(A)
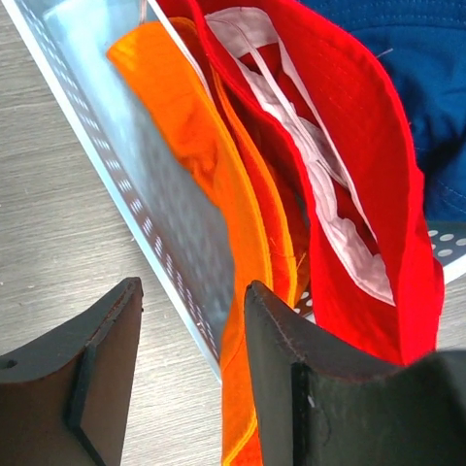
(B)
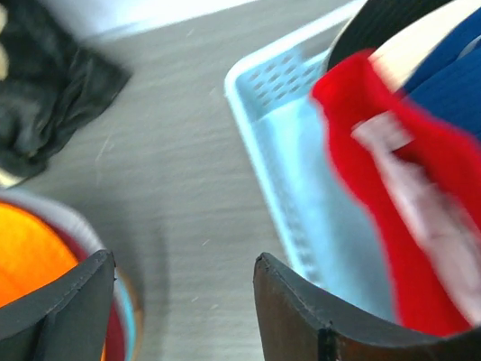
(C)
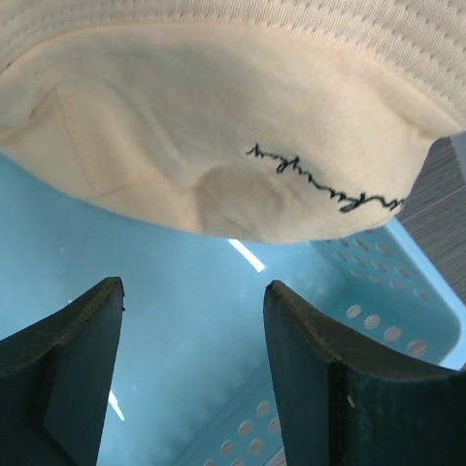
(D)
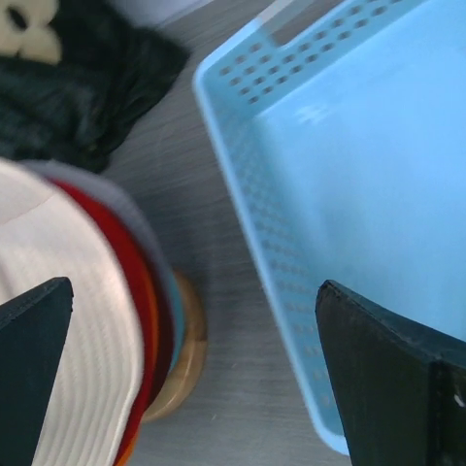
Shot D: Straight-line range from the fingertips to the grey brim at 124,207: 18.6 centimetres.
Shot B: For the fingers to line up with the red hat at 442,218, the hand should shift 16.4 centimetres right.
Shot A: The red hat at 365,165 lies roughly 10.6 centimetres from the fingertips.
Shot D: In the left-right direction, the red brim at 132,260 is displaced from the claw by 4.2 centimetres left.
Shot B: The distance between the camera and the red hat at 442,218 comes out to 24.5 centimetres.
